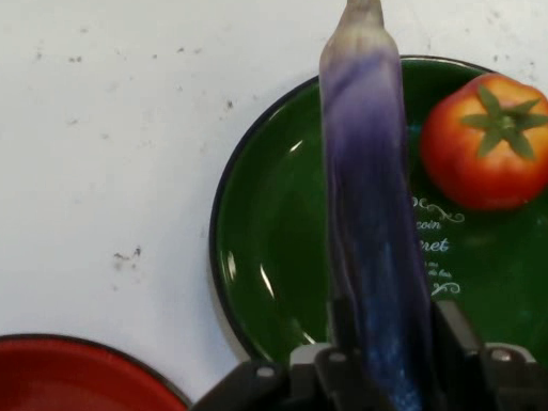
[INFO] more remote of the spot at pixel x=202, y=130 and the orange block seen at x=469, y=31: no orange block in view
[INFO] the spot at pixel x=292, y=99 range from camera (millimeters): 392
[INFO] purple eggplant position in the image: x=366, y=203
[INFO] the spot at pixel x=470, y=334 camera depth (millimeters): 151
